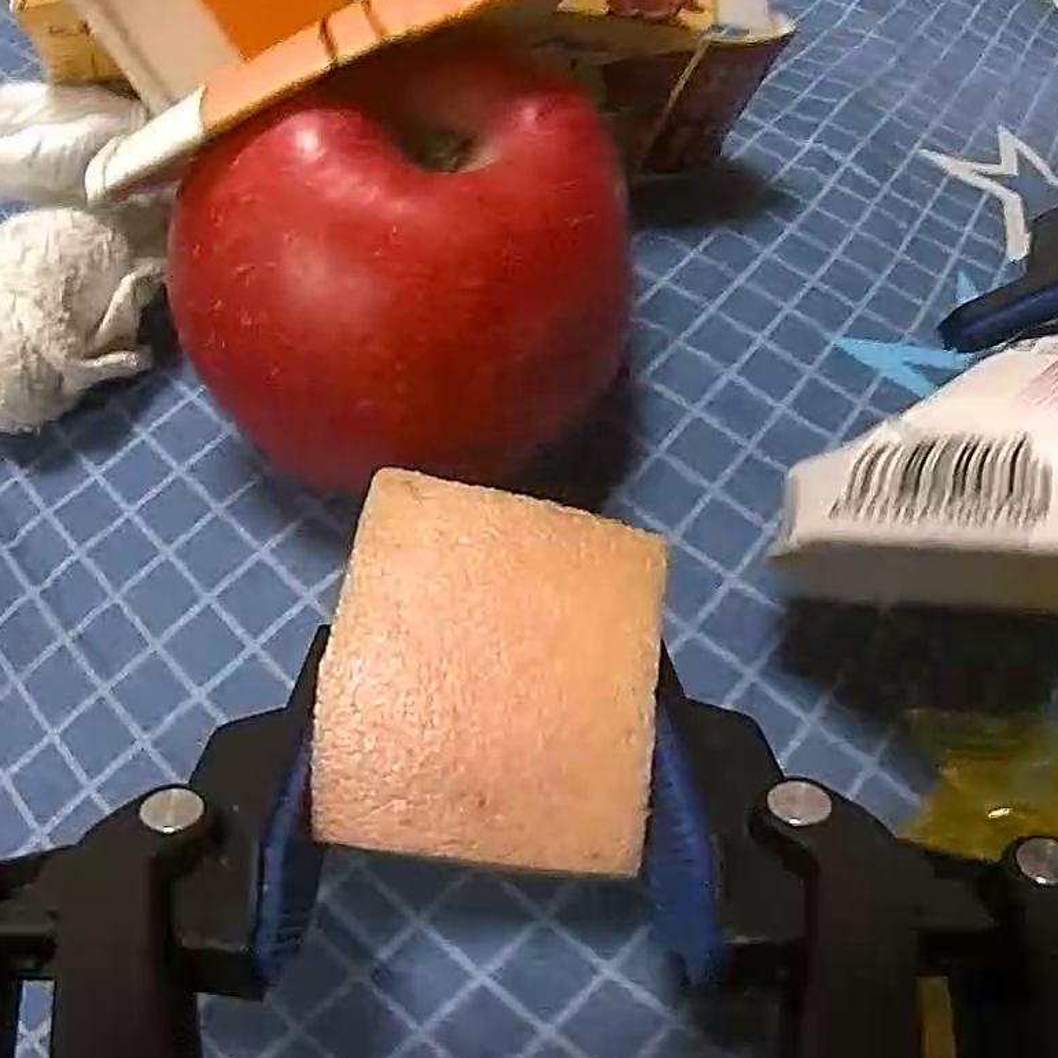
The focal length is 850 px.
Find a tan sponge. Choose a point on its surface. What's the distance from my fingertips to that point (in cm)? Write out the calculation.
Where the fingertips would meet: pixel (491, 674), depth ≈ 13.1 cm
Tan sponge: pixel (491, 681), depth ≈ 9.7 cm
Forward = object depth - fingertip depth = 9.7 - 13.1 = -3.4 cm
Right of the fingertips ≈ 0.0 cm
Down from the fingertips ≈ -0.8 cm
Distance = √(forward² + right² + down²) = √((-3.4)² + 0.0² + (-0.8)²) = 3.5 cm
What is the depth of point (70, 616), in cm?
13.9
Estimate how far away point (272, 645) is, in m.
0.137
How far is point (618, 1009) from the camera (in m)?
0.104
